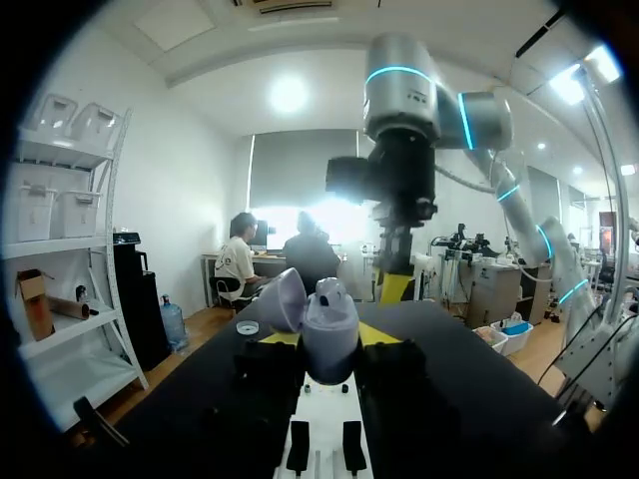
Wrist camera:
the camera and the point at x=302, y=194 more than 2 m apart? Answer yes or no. Yes.
